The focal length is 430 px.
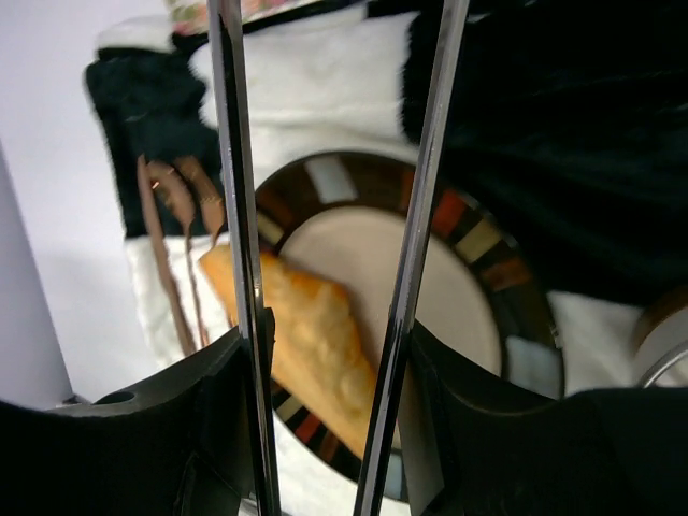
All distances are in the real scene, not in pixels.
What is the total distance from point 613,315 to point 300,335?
0.15 m

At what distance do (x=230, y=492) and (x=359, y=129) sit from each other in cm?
17.5

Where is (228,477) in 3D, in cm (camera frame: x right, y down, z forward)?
(-2.5, 4.6, 9.0)

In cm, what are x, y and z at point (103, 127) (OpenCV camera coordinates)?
(-20.1, -11.1, 34.9)

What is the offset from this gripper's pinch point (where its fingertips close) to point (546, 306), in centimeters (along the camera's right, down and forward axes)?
(9.1, 0.0, 3.2)

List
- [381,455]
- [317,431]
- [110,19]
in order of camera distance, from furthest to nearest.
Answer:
[110,19]
[317,431]
[381,455]

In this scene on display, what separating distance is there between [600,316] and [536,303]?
29 millimetres

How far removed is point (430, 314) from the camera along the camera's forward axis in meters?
0.23

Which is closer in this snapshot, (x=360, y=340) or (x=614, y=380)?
(x=614, y=380)

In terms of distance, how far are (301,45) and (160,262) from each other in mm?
237

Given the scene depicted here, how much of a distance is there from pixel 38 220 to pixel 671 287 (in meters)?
0.64

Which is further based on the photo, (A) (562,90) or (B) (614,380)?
(B) (614,380)

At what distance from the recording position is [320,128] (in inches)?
9.21

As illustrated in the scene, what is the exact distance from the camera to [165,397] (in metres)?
0.07

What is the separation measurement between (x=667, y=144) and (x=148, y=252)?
373 mm

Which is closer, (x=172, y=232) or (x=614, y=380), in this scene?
(x=614, y=380)

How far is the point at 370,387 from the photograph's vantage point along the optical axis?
0.24 meters

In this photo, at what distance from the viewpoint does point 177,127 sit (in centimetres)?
31.0

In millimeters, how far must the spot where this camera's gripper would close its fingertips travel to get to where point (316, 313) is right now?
78

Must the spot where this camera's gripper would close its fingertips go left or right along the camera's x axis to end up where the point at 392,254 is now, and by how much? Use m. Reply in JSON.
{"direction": "right", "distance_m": 0.031}

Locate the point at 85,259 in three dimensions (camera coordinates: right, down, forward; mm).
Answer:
(-299, -2, 483)

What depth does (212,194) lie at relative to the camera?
12.41 inches

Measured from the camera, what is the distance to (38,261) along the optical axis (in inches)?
22.43

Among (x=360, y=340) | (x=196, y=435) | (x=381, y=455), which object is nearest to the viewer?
(x=196, y=435)

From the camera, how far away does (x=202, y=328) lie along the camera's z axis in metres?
0.38

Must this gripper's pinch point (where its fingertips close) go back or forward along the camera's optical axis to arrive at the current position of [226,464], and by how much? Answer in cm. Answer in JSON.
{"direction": "back", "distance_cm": 6.0}

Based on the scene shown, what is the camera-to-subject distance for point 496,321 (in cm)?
20.7
